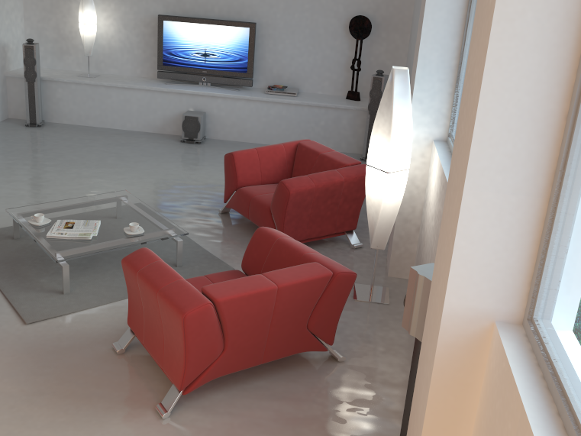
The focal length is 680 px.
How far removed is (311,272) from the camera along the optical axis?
396 centimetres

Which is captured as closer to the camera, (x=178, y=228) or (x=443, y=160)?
(x=443, y=160)

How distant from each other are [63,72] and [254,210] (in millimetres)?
5061

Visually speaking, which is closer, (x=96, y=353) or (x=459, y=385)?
(x=459, y=385)

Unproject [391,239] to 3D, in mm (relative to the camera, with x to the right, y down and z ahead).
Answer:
(853, 180, 5767)

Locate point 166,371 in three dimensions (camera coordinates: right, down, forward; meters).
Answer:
(-0.72, 0.88, 3.92)

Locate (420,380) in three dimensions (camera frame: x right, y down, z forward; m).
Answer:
(0.58, 0.73, 3.08)

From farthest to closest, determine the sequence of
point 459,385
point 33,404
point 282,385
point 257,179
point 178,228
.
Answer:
1. point 257,179
2. point 178,228
3. point 282,385
4. point 33,404
5. point 459,385

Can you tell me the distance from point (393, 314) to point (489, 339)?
2.44m

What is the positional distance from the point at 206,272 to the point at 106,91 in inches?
187

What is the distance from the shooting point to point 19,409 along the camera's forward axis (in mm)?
3759

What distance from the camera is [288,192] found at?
5.62 metres

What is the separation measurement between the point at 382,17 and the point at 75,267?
5.64m

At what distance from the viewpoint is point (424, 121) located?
5.20 m

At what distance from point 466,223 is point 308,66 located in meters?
7.22

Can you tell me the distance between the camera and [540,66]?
2285 mm

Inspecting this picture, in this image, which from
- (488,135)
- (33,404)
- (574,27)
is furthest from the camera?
(33,404)

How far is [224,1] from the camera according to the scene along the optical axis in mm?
9205

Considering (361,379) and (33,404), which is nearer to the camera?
(33,404)

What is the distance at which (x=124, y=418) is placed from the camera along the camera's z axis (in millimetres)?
3761

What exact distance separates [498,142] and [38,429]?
2788 millimetres

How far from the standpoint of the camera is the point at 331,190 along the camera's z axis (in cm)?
586

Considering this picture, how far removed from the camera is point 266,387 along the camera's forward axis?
13.6 ft
